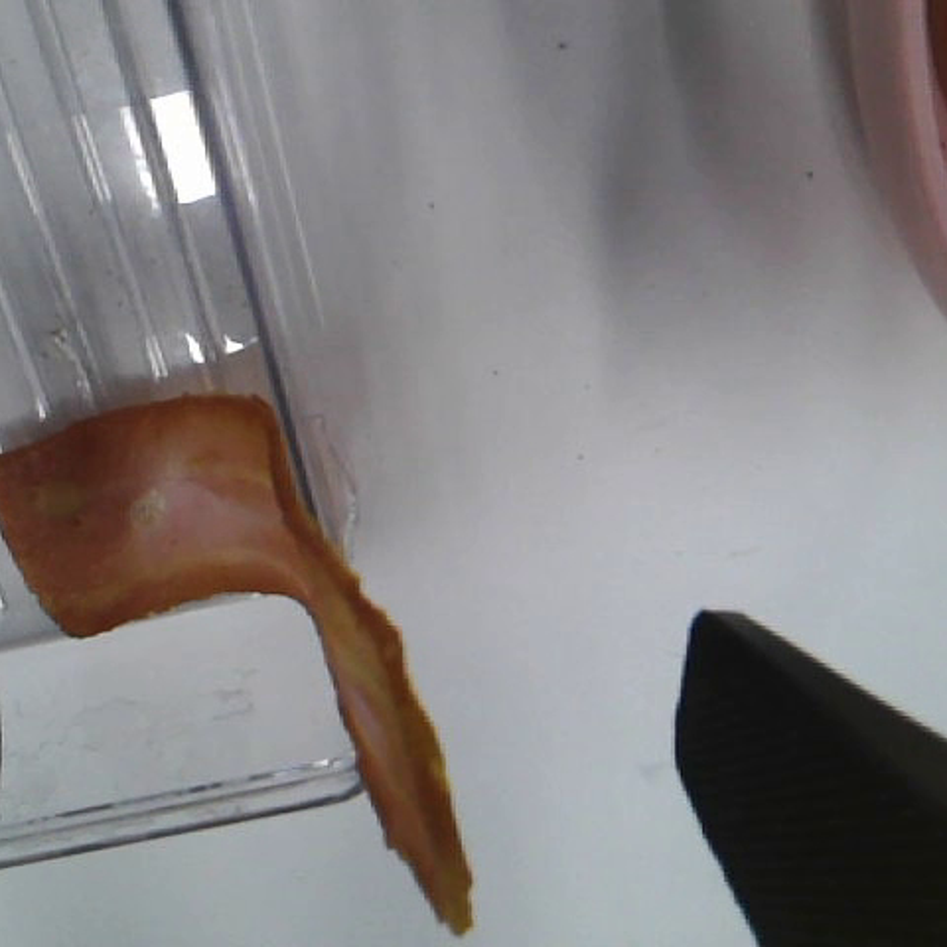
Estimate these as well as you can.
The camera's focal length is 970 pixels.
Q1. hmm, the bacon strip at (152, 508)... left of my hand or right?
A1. Looks like left.

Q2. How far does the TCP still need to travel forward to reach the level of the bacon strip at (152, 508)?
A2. Roughly 60mm ahead of the tips.

